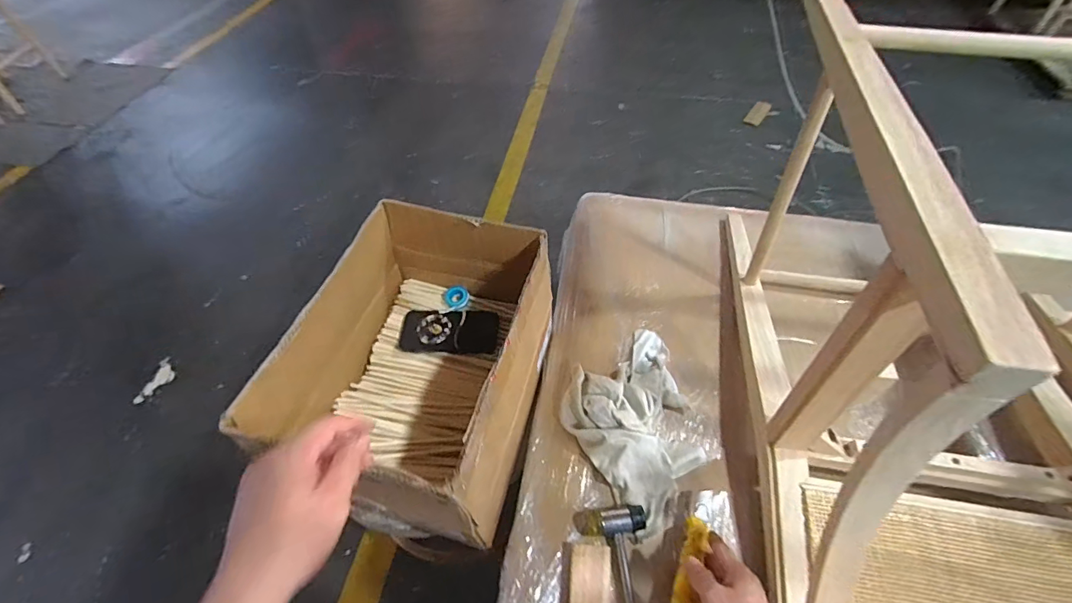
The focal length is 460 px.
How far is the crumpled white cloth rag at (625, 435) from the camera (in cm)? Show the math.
Edges: (572, 378), (665, 521)
Physical size ≈ 27.1 cm
Size in pixels = sqrt((665 - 572)^2 + (521 - 378)^2) = 171 px
Depth = focal length * physical size / size in pixels = 460 * 27.1 / 171 = 72.9 cm
